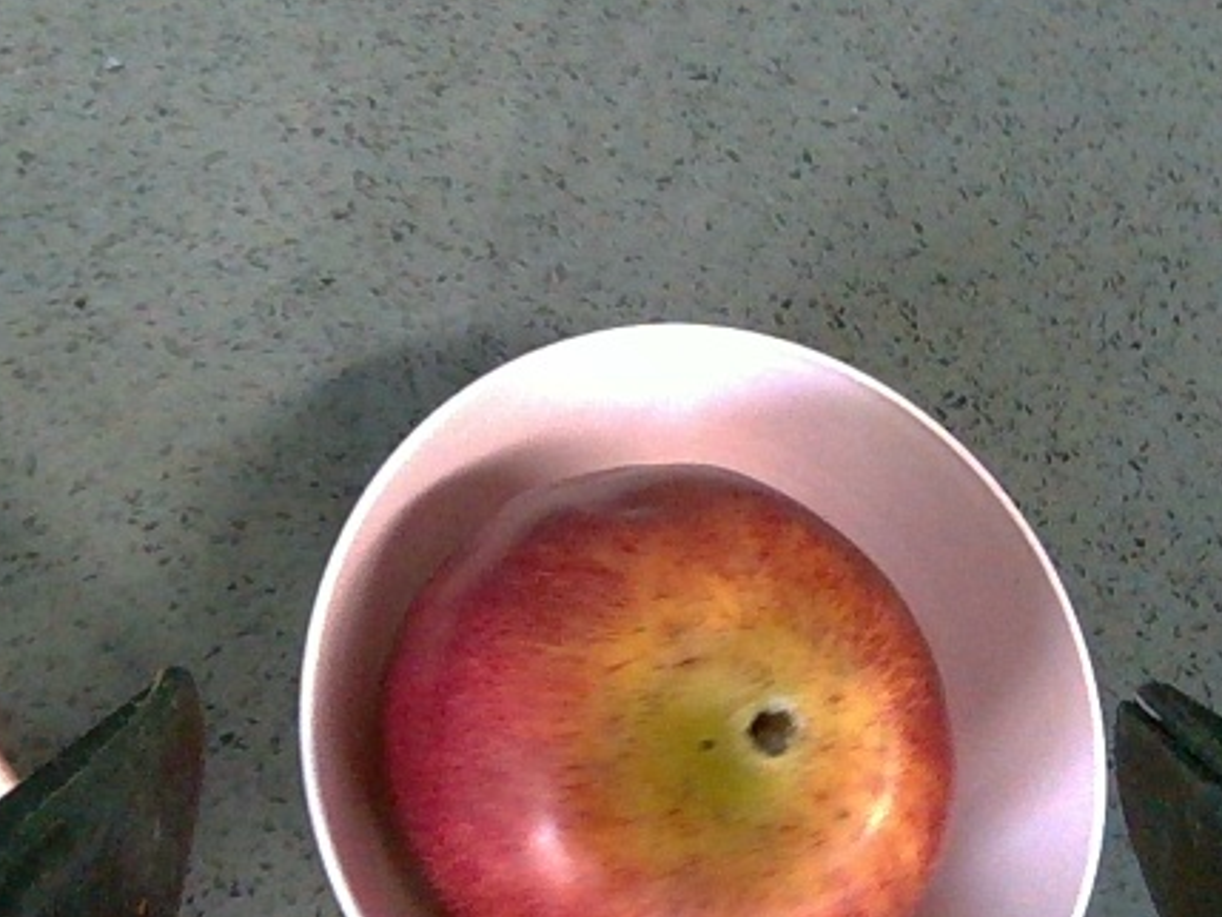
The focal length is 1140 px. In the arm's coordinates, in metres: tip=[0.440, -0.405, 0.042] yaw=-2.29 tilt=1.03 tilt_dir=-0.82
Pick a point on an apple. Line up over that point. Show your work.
Apple: pixel (670, 736)
Where the gripper would land: (549, 819)
Error right in the picture: about 0.013 m
Error up in the picture: about 0.009 m
Picture right, in the arm's axes = (cos(yaw), sin(yaw)) = (cos(-2.29), sin(-2.29)) = (-0.659, -0.752)
Picture up, in the arm's axes = (-sin(yaw), cos(yaw)) = (0.752, -0.659)
Move = error right * picture right + error up * picture up = 0.013 * (-0.659, -0.752) + 0.009 * (0.752, -0.659) = (-0.002, -0.016) m
Target = tip + move = (0.440, -0.405) + (-0.002, -0.016) = (0.438, -0.421) m
Distance to move = sqrt((-0.002)^2 + (-0.016)^2) = 0.016 m
Lined up to begin with (within 0.02 m)? 0.016 < 0.02, so yes
